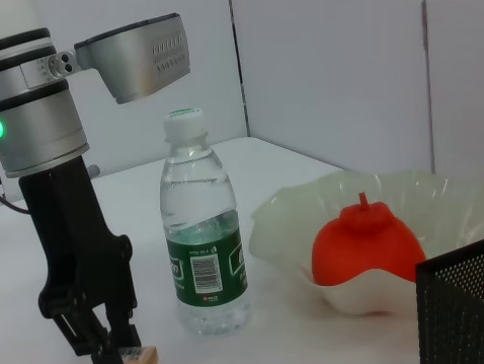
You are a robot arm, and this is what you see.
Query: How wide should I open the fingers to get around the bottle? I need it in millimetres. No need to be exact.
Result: 58 millimeters
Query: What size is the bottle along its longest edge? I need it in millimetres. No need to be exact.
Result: 181 millimeters
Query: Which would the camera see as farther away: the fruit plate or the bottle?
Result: the fruit plate
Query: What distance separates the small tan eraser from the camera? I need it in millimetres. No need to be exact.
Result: 427 millimeters
